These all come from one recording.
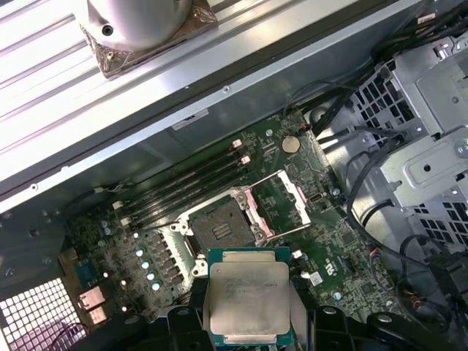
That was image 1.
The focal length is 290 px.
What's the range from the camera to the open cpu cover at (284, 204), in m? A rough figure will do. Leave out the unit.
0.33
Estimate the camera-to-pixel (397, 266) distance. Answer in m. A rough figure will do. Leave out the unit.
0.33
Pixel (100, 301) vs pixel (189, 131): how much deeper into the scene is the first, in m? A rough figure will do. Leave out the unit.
0.04
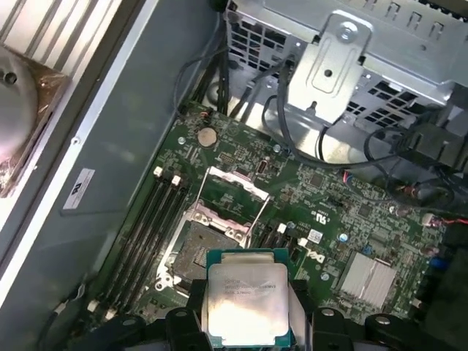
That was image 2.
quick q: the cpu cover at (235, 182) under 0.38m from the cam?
Yes
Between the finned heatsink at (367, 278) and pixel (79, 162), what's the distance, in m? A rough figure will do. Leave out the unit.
0.27
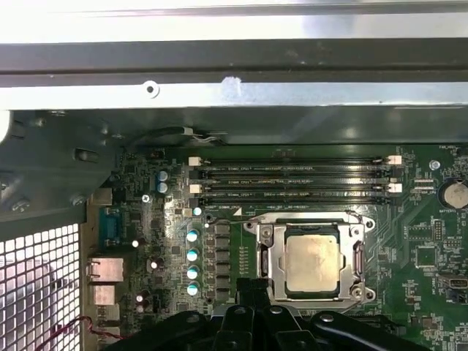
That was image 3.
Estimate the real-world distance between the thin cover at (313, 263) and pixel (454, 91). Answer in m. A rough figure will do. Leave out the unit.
0.17
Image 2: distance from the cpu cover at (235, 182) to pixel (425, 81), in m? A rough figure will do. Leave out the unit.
0.19
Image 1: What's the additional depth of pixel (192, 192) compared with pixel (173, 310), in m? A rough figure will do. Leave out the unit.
0.22
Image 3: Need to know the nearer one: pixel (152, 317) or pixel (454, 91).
pixel (454, 91)
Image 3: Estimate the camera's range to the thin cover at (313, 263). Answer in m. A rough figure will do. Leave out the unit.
0.22
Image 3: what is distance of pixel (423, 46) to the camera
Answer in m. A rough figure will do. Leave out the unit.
0.08
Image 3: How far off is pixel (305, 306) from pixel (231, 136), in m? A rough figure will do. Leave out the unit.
0.14
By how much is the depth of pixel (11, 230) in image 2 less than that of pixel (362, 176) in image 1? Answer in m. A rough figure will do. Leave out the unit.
0.12
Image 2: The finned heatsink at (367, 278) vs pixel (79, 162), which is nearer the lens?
pixel (79, 162)
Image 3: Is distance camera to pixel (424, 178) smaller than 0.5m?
Yes
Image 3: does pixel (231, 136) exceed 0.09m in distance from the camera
Yes
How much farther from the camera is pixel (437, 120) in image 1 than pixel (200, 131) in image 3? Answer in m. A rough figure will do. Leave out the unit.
0.05
